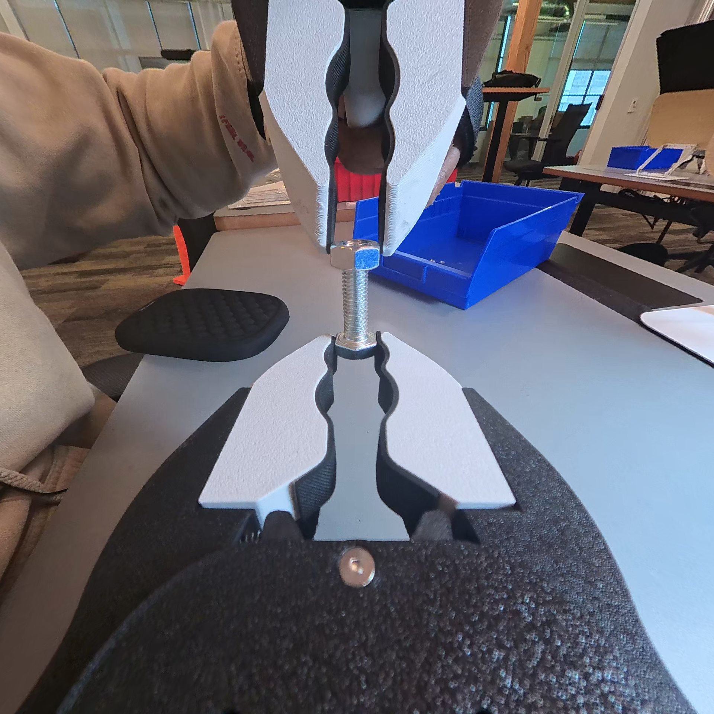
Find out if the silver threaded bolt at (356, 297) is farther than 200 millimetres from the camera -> no
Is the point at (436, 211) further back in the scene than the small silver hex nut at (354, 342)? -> yes
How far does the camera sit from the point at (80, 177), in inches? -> 9.6 inches
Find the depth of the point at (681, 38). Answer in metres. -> 1.241 metres
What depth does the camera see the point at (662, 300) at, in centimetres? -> 39.9 centimetres
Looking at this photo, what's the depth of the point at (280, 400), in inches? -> 3.5 inches
